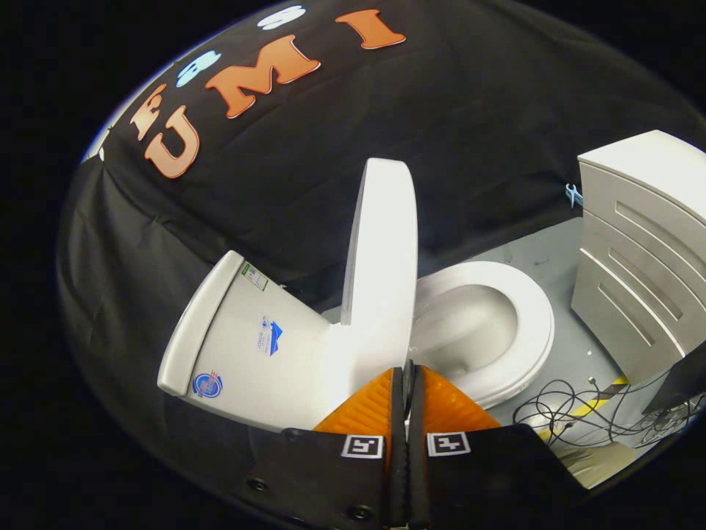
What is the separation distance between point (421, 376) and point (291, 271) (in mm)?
1192

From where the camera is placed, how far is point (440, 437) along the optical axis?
5.7cm

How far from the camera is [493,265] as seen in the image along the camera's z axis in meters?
0.46

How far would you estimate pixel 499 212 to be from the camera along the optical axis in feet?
3.07

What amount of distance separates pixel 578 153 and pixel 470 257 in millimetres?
856

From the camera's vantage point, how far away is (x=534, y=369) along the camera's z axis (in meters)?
0.27

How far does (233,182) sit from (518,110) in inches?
47.36

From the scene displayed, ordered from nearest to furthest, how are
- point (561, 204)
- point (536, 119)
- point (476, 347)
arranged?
point (476, 347) < point (536, 119) < point (561, 204)

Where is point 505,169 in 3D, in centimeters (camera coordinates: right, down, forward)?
(60.7, -47.5, 78.5)

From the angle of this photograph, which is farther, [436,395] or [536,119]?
[536,119]

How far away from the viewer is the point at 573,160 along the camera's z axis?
2.147ft

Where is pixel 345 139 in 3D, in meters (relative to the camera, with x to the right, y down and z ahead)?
(-0.054, -0.517, 0.765)

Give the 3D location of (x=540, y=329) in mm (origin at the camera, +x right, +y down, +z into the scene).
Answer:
(304, 124, 297)

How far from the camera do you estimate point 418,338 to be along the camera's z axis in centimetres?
55.5

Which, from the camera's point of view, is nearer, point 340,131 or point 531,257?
point 340,131

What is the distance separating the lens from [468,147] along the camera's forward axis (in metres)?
0.75

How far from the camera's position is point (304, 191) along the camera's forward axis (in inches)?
36.38

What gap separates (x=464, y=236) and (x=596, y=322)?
751 mm

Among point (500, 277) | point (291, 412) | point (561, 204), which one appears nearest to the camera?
point (291, 412)

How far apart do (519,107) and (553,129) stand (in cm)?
20.1

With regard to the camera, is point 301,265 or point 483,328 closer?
point 483,328

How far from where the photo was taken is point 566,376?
0.44 meters

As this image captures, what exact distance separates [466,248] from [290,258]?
0.87 metres
